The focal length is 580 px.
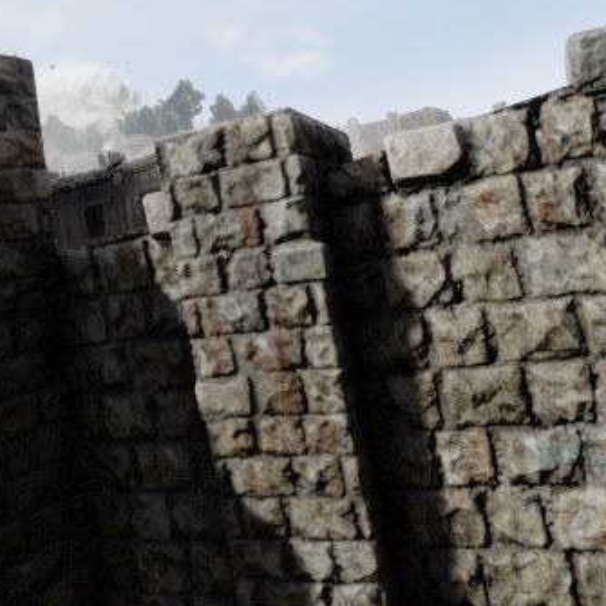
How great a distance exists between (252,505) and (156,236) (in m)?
2.48

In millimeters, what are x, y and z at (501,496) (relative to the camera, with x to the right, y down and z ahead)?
(1542, 1474, 4435)

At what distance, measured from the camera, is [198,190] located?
479cm

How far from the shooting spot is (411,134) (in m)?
4.29

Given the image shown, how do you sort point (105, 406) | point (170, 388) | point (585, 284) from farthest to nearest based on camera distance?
1. point (105, 406)
2. point (170, 388)
3. point (585, 284)

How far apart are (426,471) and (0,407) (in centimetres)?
387

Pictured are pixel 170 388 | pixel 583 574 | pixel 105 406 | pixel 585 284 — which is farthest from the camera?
pixel 105 406

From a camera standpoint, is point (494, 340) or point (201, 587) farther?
point (201, 587)

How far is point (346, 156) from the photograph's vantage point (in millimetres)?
5334

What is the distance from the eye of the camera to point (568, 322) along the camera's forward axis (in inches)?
159

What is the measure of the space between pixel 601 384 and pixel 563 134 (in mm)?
1830

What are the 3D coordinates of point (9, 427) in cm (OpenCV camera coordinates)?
(-263, 110, 582)

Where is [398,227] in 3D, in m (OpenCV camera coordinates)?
(0.77, -0.61, 4.51)

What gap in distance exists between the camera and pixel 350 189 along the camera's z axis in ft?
15.2

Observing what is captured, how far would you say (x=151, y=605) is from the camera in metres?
6.06

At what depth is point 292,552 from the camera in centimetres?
482

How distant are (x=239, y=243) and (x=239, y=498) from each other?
2.07m

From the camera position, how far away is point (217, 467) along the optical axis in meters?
5.03

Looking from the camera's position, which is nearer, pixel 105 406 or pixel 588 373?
pixel 588 373

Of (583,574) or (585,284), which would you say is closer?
(585,284)

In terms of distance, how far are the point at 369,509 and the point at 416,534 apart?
0.56m

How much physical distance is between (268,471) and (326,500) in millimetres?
524

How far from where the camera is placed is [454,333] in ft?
14.5
